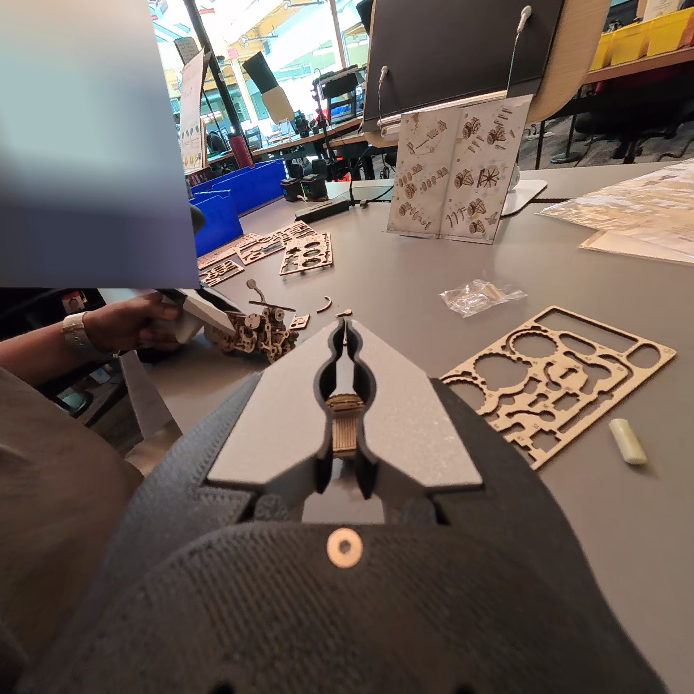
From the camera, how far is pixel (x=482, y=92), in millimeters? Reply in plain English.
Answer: The estimated depth of pixel (x=482, y=92) from the camera is 379 mm.
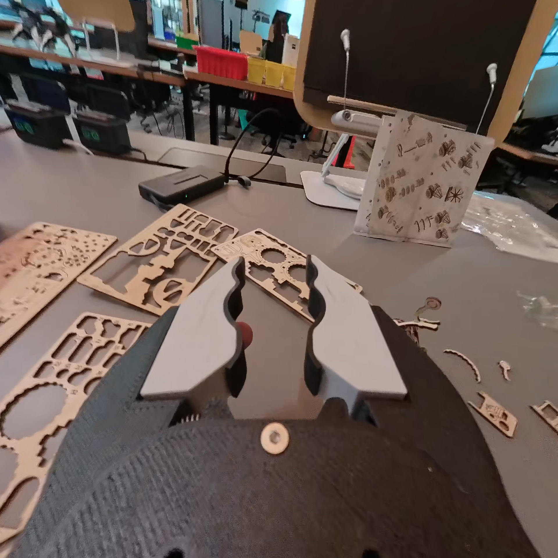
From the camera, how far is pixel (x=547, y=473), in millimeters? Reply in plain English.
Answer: The estimated depth of pixel (x=547, y=473) from the camera is 170 mm.
